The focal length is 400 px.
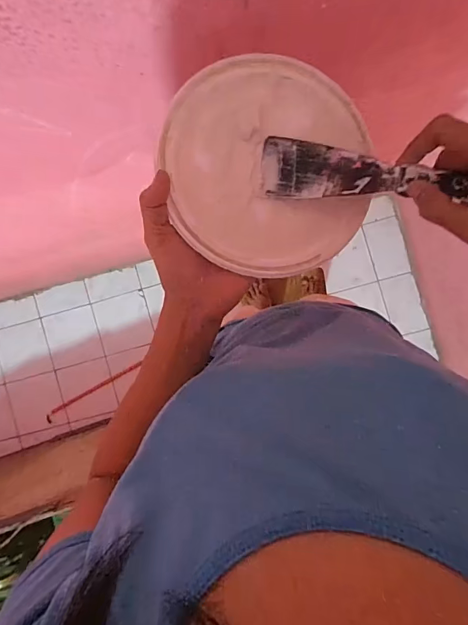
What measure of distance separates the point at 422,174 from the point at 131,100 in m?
0.31

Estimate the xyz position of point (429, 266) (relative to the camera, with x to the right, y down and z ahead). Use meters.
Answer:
(0.987, -0.258, 2.011)

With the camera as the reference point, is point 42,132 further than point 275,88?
Yes

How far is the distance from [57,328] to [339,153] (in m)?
2.50

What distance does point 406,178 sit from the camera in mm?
284

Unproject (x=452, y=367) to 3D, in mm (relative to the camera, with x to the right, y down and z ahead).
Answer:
(1049, 237, 1976)

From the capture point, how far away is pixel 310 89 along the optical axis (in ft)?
1.02

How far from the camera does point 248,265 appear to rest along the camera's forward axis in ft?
1.03

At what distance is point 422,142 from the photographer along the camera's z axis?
0.884 ft

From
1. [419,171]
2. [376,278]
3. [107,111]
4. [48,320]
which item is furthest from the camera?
[48,320]

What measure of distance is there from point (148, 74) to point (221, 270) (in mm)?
221

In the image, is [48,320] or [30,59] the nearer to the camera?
[30,59]

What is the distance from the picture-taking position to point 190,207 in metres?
0.30

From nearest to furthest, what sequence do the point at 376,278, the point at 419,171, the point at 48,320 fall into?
the point at 419,171 < the point at 376,278 < the point at 48,320

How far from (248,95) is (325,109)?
0.07 m

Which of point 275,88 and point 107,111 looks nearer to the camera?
point 275,88

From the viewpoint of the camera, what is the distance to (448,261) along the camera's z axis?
183.8 centimetres

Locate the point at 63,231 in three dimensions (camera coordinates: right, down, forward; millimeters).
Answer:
(-910, -453, 2050)

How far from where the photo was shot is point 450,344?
199.3cm

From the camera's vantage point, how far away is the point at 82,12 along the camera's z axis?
26.1 cm

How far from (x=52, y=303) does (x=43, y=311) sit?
0.07 m

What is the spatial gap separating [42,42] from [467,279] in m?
1.87

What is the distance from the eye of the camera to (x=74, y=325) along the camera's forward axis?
8.297ft
